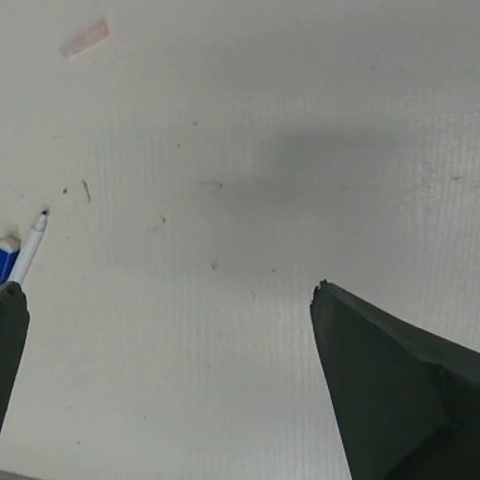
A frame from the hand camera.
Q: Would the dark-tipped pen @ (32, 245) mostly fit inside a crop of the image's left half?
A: yes
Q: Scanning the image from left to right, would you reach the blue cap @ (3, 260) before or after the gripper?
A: before
